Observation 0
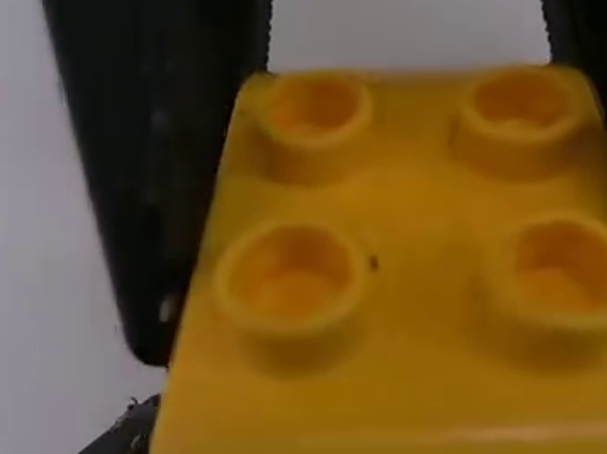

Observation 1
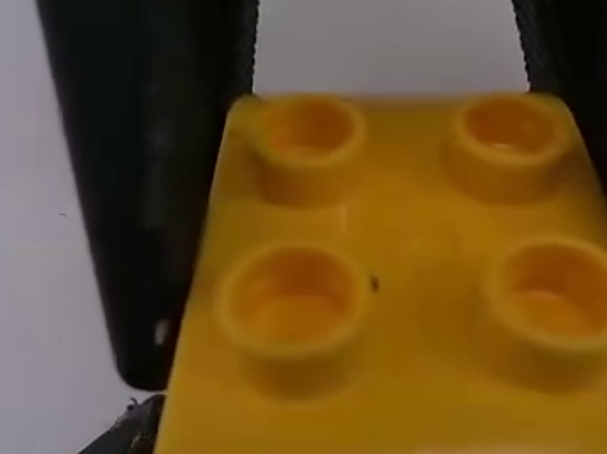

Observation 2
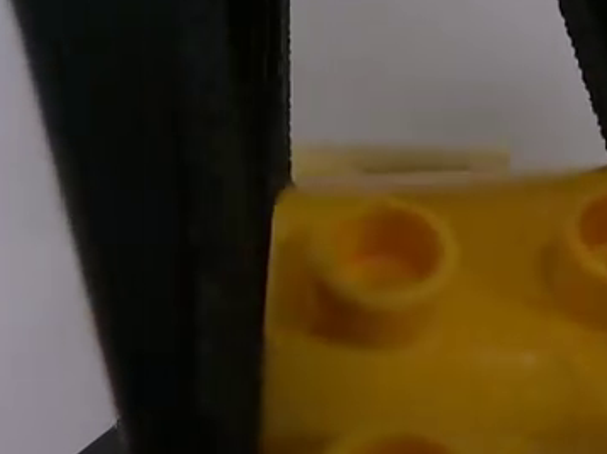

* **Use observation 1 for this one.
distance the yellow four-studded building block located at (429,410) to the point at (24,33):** 16.3 cm
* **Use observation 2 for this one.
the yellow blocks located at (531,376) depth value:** 4.5 cm
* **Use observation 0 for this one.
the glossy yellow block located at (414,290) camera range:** 4.8 cm
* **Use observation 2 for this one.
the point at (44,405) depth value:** 11.2 cm
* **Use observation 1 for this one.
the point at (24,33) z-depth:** 17.3 cm
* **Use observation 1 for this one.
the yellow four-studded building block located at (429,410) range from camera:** 4.4 cm
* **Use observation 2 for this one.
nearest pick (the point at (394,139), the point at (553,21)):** the point at (394,139)
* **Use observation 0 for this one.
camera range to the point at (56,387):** 11.4 cm
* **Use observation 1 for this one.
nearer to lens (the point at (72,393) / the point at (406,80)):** the point at (72,393)
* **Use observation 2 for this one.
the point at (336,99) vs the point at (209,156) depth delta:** 11.2 cm
